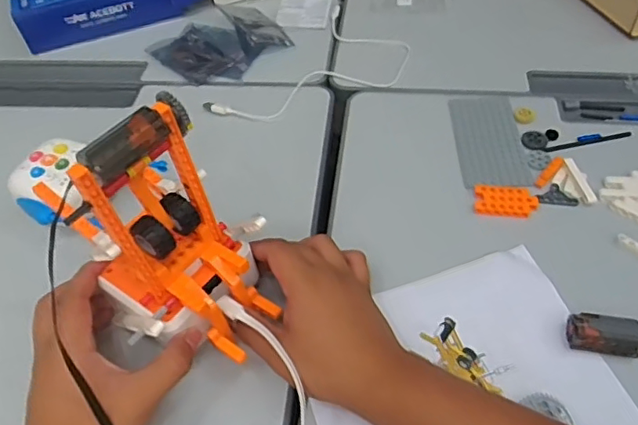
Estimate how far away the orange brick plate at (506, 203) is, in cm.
49.9
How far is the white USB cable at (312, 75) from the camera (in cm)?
64.0
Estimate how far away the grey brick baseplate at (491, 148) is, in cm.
55.7
